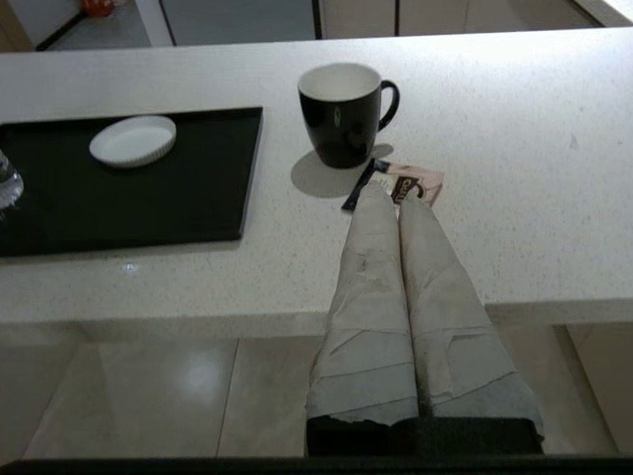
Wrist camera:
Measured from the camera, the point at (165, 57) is 27.1 in away.
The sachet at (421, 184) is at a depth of 17.5 in.
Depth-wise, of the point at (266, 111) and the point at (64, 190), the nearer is the point at (64, 190).
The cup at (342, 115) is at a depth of 16.8 in.
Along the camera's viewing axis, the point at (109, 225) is 17.4 in out.
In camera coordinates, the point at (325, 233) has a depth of 16.1 in.
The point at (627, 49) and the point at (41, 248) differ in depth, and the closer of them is the point at (41, 248).
